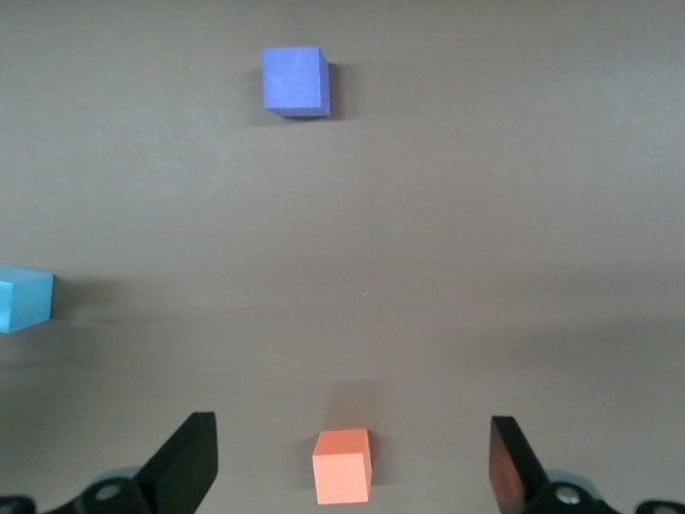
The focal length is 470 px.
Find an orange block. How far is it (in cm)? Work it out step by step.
Pixel: (343, 467)
Edges: (339, 430), (345, 503)
Size in the image = √((345 - 339)² + (503 - 430)²) = 73 px
True size ≈ 8.3 cm
Distance from the camera = focal length × true size / size in the image = 470 × 8.3 / 73 = 53.4 cm
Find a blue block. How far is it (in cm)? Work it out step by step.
Pixel: (24, 300)
Edges: (27, 269), (27, 328)
Size in the image = 328 - 269 = 59 px
True size ≈ 7.1 cm
Distance from the camera = focal length × true size / size in the image = 470 × 7.1 / 59 = 56.6 cm
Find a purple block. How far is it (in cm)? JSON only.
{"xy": [295, 81], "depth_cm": 47.5}
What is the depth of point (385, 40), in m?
0.525
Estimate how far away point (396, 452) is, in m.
0.598
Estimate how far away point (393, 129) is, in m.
0.539
